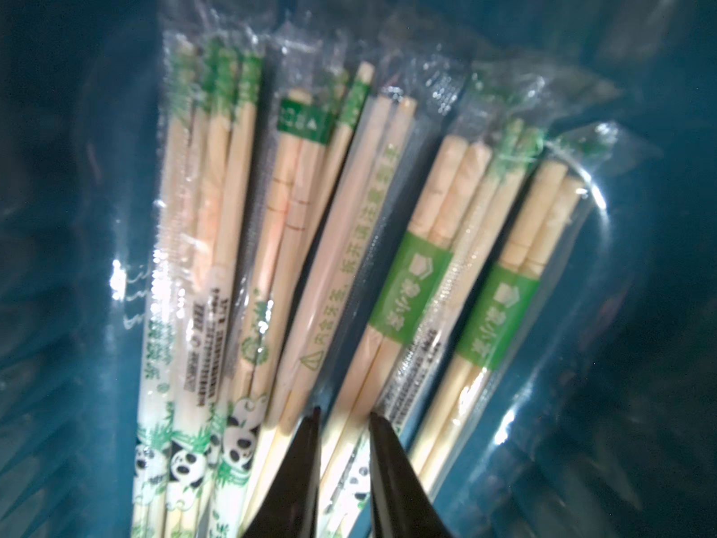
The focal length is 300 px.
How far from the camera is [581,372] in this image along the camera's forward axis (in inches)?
3.59

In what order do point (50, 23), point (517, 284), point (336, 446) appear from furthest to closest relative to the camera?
point (336, 446) > point (517, 284) > point (50, 23)

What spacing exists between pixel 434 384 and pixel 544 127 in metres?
0.069

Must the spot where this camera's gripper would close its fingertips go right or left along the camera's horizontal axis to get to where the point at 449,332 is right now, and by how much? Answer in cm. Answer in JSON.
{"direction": "right", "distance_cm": 3.1}

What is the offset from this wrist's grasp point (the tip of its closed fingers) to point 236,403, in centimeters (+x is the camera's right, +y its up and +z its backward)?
(-3.1, 1.2, 0.8)

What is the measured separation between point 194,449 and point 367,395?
0.058m

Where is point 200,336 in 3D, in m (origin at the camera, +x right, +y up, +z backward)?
(-0.044, -0.017, -0.080)

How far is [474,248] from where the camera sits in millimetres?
78

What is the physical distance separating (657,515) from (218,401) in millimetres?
113

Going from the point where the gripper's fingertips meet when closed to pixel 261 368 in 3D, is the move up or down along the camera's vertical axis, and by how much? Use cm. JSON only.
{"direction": "up", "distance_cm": 2.3}

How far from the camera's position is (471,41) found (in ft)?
0.211

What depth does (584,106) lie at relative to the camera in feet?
0.221

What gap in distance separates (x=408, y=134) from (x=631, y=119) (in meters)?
0.049

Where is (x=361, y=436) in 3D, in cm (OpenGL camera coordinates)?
(0.1, -4.9, -9.5)

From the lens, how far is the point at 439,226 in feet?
0.245

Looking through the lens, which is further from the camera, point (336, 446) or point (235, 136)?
point (336, 446)

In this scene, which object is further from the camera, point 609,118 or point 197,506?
point 197,506

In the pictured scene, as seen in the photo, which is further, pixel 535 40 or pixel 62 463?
pixel 62 463

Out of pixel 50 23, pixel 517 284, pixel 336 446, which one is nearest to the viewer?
pixel 50 23

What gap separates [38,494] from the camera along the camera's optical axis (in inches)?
3.38

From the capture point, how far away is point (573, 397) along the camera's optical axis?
3.64 inches

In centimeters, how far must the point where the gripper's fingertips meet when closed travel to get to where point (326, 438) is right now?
0.6

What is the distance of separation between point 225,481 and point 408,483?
0.065 metres

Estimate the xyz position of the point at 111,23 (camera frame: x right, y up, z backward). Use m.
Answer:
(-0.050, 0.046, -0.057)

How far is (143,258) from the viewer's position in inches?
3.04

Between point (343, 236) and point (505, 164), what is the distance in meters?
0.041

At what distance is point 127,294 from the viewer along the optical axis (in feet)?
0.263
